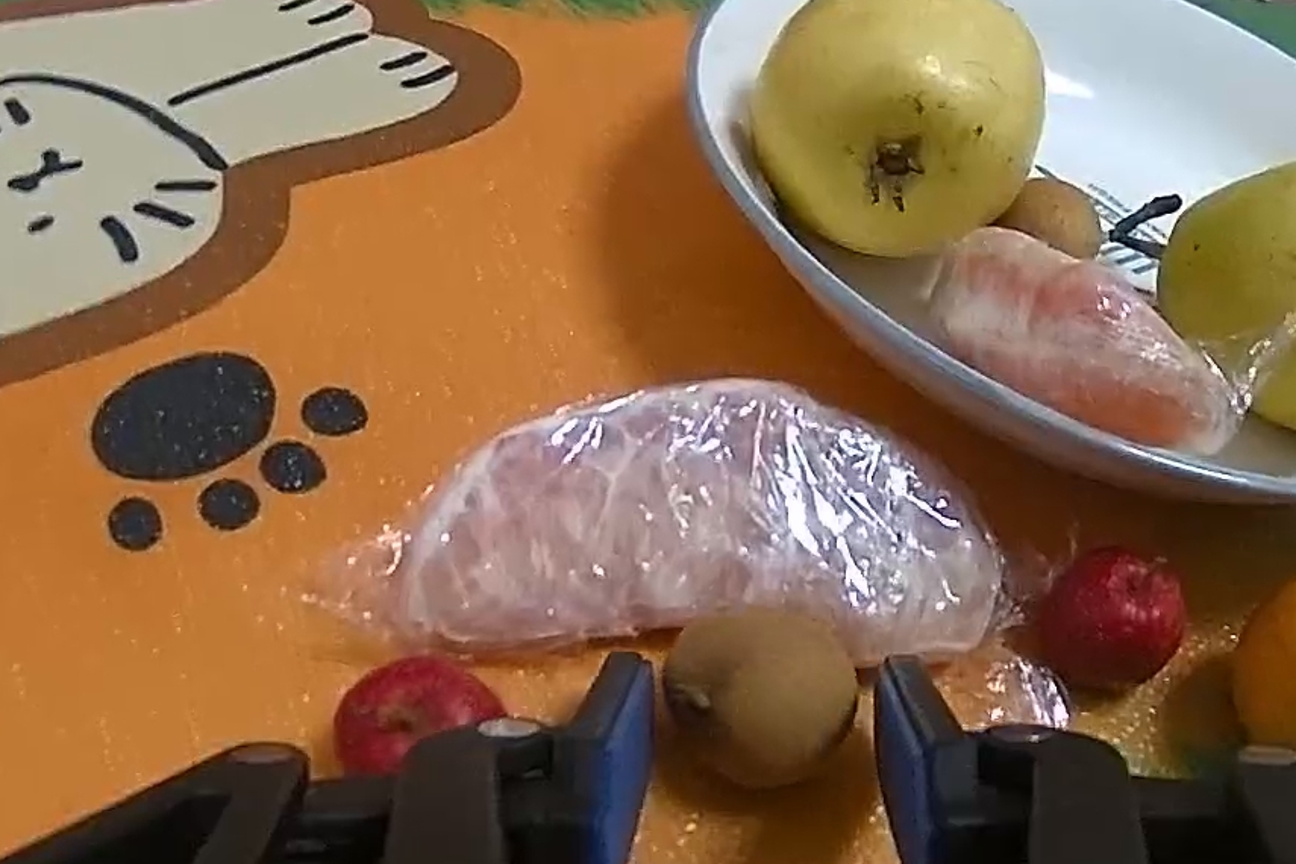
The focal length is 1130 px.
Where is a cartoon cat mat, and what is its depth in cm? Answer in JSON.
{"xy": [25, 162], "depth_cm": 23.6}
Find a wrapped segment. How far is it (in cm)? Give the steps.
Position in the image: (691, 534)
Edge pixels: (415, 511), (986, 527)
Size in pixels = √((986 - 415)² + (527 - 511)²) = 571 px
Actual size ≈ 9.4 cm
Distance from the camera = focal length × actual size / size in pixels = 1130 × 9.4 / 571 = 18.6 cm
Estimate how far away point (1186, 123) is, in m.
0.308
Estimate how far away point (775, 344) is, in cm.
23.5
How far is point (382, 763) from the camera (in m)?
0.140
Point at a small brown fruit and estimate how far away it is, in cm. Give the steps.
Position in the image: (763, 696)
Edge pixels: (738, 614), (797, 781)
Size in pixels = √((797 - 738)² + (781 - 614)²) = 177 px
Actual size ≈ 2.6 cm
Distance from the camera = focal length × actual size / size in pixels = 1130 × 2.6 / 177 = 16.6 cm
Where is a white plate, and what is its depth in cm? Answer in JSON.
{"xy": [1222, 87], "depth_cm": 30.7}
